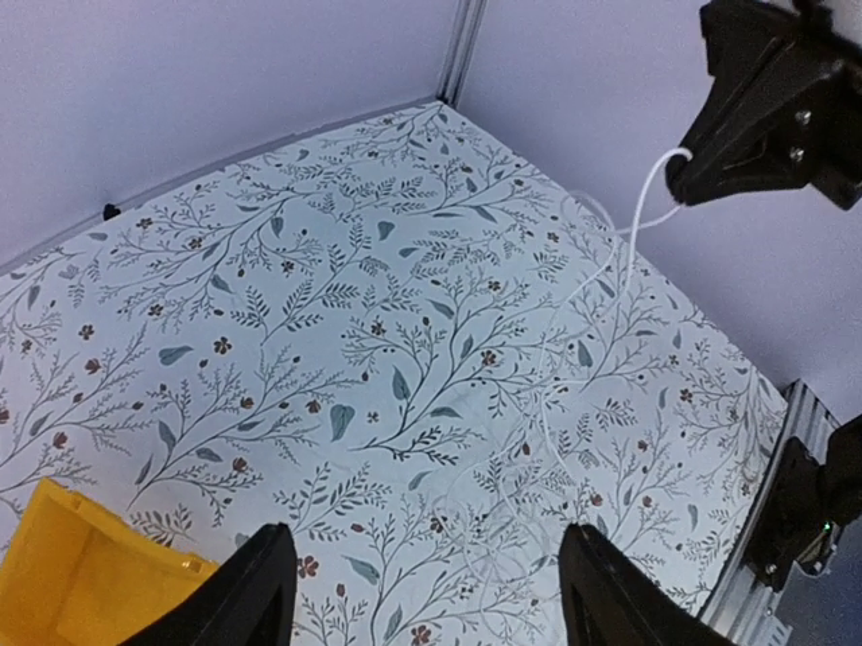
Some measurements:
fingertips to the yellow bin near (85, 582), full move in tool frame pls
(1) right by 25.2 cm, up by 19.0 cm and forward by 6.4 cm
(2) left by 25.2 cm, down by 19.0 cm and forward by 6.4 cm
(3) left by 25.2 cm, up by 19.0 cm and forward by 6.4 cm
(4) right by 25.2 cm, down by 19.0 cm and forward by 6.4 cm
2
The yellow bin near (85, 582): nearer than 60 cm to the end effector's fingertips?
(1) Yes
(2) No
1
